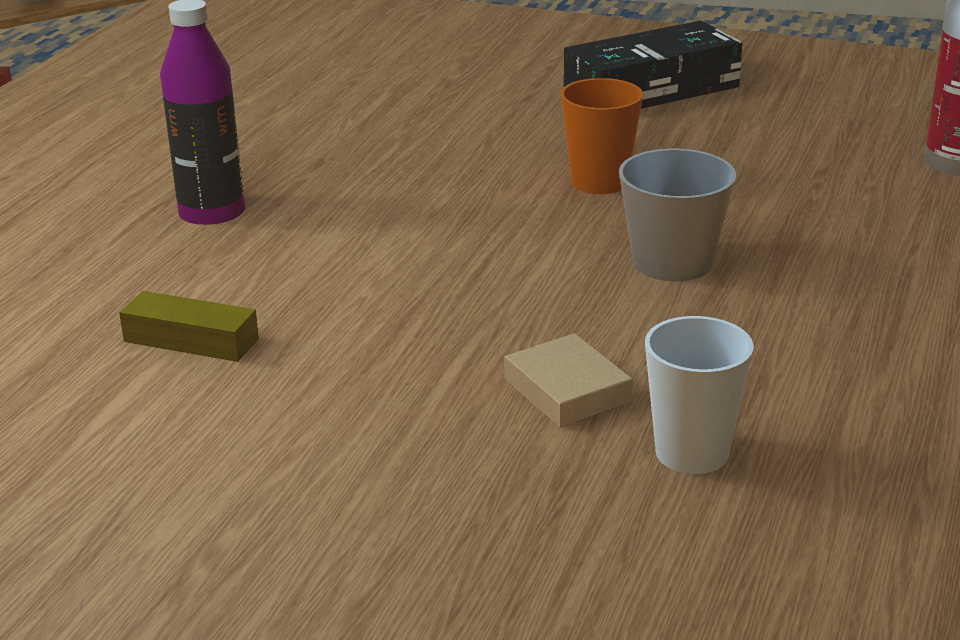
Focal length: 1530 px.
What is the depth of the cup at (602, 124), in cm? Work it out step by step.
Real size ≈ 10.4 cm
Endpoints: (602, 78), (602, 193)
Size in the image = 193 - 78 = 115 px
Depth = focal length × real size / size in the image = 1530 × 10.4 / 115 = 138.4 cm
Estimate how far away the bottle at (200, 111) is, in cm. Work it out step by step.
Real size ≈ 5.7 cm
Endpoints: (165, 116), (233, 107)
Size in the image = √((233 - 165)² + (116 - 107)²) = 69 px
Depth = focal length × real size / size in the image = 1530 × 5.7 / 69 = 126.4 cm
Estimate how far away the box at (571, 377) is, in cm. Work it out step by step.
Real size ≈ 6.7 cm
Endpoints: (522, 394), (613, 364)
Size in the image = √((613 - 522)² + (394 - 364)²) = 96 px
Depth = focal length × real size / size in the image = 1530 × 6.7 / 96 = 106.8 cm
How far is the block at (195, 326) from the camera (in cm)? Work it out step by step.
Real size ≈ 10.3 cm
Endpoints: (120, 314), (258, 337)
Size in the image = √((258 - 120)² + (337 - 314)²) = 140 px
Depth = focal length × real size / size in the image = 1530 × 10.3 / 140 = 112.6 cm
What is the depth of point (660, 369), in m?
0.953
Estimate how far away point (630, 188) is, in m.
1.179
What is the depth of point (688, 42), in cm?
153.5
